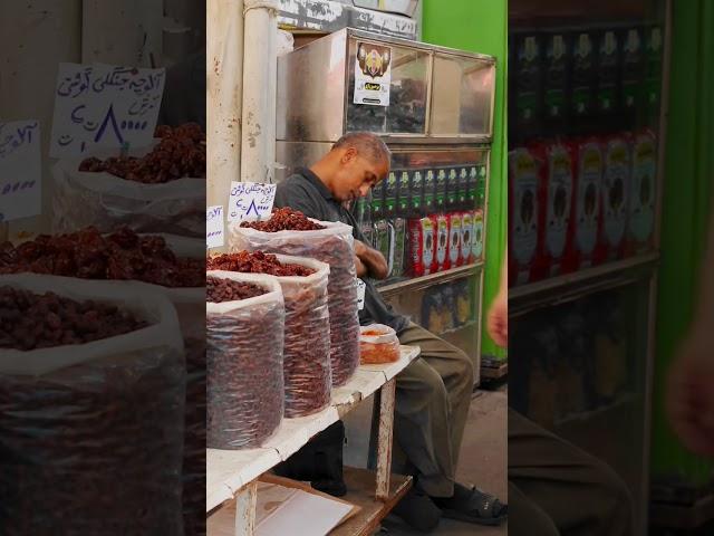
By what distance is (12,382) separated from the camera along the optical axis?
59 cm

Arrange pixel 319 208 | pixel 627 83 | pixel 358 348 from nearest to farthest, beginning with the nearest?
pixel 627 83, pixel 358 348, pixel 319 208

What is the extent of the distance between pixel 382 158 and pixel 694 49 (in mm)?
2233

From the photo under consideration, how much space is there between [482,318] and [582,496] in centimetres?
393

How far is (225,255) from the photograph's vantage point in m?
1.90

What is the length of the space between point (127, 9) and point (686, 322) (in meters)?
0.41

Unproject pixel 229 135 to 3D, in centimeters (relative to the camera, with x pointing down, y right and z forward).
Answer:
(-46, -44, 298)

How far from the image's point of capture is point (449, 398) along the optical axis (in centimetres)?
303

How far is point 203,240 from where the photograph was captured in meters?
0.60

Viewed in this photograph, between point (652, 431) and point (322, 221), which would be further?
point (322, 221)

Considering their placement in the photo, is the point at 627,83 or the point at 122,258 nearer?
the point at 627,83

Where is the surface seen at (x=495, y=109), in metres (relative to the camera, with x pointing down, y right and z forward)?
(-0.79, 0.70, 4.34)

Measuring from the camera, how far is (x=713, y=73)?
489 mm

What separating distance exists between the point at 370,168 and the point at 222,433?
132 centimetres

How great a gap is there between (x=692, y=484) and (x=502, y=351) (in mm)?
3927

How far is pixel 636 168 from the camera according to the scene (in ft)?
1.68

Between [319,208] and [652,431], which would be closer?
[652,431]

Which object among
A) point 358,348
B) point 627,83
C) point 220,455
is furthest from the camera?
point 358,348

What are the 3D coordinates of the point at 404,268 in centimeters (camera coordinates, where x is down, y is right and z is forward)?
(0, 21, 379)

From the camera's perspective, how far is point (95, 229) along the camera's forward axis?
2.00ft

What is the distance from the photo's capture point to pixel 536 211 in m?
0.54

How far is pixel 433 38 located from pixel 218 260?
286 cm

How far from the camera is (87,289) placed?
0.62m
